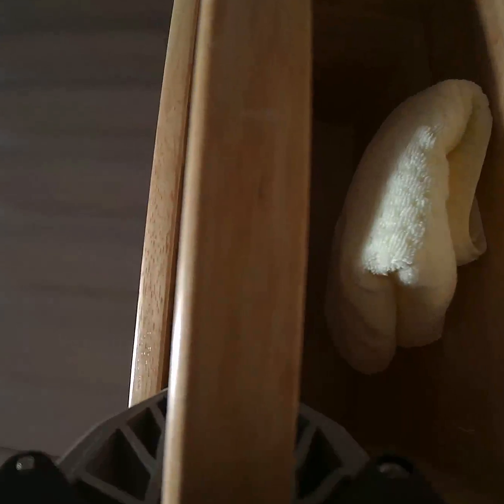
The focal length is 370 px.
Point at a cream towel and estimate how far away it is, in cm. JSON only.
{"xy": [409, 224], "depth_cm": 18.4}
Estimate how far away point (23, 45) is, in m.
1.083
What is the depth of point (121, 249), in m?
1.042
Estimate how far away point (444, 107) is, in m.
0.206
